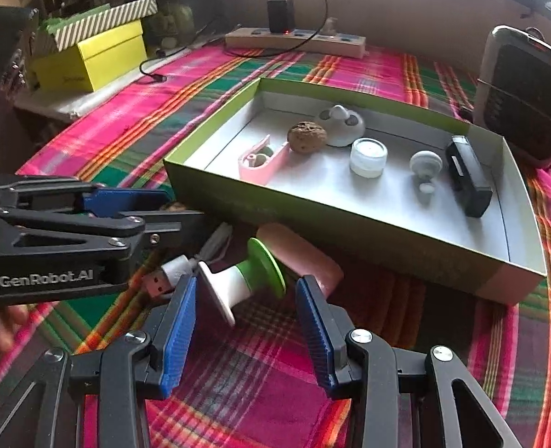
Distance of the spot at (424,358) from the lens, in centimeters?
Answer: Maybe 7cm.
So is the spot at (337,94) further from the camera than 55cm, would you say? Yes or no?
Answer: no
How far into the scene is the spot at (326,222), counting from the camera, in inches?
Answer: 6in or so.
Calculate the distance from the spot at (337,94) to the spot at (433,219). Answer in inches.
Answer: I get 5in.
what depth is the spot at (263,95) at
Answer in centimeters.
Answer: The camera is 26cm from the spot at (263,95).
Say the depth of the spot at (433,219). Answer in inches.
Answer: Close to 7in.
